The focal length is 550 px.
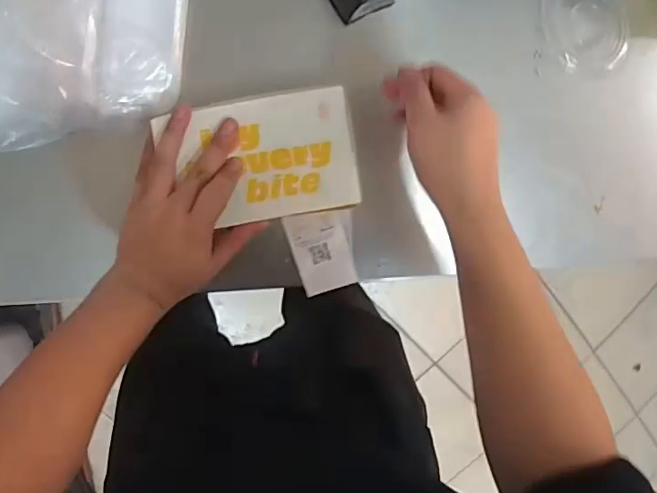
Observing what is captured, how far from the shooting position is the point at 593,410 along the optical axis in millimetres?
373

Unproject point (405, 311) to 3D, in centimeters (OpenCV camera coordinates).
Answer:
(21.8, 18.2, 154.7)

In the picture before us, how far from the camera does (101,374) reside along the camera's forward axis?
1.354 ft

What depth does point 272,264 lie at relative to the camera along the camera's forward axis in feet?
1.875

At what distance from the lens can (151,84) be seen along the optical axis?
0.487 metres

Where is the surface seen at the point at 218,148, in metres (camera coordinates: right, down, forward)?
(-0.098, -0.087, 0.479)

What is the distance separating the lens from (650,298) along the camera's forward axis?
1685 mm

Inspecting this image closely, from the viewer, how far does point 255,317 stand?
1448 mm

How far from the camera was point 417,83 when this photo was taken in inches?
16.57

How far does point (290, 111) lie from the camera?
1.607ft

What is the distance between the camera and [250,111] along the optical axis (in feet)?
1.587

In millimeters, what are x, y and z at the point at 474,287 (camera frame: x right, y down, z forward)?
(110, 30, 404)
